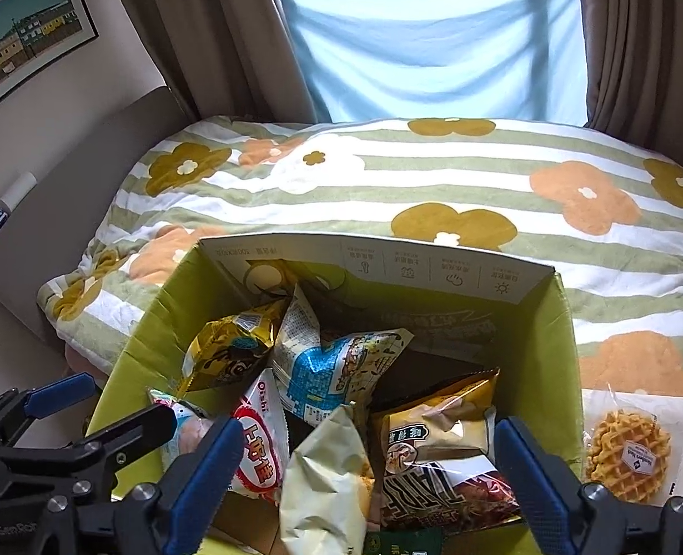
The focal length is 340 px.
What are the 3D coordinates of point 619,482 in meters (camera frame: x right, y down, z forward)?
(0.216, 0.149, 0.161)

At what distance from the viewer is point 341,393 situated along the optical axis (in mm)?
235

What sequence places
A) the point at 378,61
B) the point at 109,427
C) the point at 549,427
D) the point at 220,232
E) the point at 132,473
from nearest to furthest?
the point at 109,427
the point at 549,427
the point at 132,473
the point at 220,232
the point at 378,61

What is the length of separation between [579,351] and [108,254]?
1171 mm

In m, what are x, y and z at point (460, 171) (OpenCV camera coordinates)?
(0.293, -0.277, 0.805)

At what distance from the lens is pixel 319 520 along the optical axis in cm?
16.1

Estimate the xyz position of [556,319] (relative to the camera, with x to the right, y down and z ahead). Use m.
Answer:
(0.131, 0.022, 0.179)

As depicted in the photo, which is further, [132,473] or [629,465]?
[132,473]

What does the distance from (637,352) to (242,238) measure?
1.820ft

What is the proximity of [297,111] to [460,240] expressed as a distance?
1.046 metres

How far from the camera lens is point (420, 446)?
0.184 m

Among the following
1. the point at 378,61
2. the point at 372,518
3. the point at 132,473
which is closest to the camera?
the point at 372,518

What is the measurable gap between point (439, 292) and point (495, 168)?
0.685 m

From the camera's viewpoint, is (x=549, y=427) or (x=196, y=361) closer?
(x=549, y=427)

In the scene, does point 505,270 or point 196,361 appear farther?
point 196,361

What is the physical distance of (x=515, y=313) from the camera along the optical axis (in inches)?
8.96

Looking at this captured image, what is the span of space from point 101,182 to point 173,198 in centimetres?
36.9

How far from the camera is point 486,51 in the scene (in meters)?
0.994

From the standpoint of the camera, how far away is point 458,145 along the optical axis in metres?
0.877

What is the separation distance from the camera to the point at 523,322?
0.217 m

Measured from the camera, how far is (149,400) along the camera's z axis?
0.813 ft

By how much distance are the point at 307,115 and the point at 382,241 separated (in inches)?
52.57

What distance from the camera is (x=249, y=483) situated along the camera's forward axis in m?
0.212
